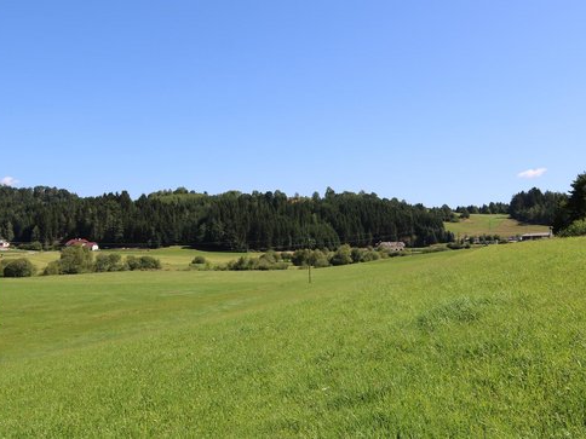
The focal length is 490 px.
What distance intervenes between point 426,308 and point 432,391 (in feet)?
22.4

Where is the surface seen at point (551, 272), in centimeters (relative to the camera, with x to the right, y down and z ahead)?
(909, 188, 1703)

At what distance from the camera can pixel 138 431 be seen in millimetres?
8846

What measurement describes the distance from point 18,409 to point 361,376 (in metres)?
8.87

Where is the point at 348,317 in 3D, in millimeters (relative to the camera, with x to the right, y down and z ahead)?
(1845, 3273, 16384)

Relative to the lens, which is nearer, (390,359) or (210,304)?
(390,359)

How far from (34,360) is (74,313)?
32.9 metres

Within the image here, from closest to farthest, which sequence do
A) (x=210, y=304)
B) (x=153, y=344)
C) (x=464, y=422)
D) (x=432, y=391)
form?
(x=464, y=422) < (x=432, y=391) < (x=153, y=344) < (x=210, y=304)

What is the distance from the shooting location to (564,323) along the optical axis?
8921 millimetres

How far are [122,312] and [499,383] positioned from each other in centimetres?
5195

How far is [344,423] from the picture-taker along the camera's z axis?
6.99 m

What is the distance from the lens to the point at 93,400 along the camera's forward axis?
1176cm

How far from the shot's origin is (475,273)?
895 inches

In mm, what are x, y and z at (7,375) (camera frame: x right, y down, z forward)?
(-10705, 5879, 18917)

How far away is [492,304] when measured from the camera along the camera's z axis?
40.2 ft

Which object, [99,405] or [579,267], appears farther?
[579,267]

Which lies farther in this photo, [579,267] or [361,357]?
[579,267]

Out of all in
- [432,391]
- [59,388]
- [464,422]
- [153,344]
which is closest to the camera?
[464,422]

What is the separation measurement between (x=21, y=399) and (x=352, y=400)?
10.1 m

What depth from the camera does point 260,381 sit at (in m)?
10.4

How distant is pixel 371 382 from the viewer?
839cm

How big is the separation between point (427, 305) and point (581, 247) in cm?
1640

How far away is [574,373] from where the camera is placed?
257 inches
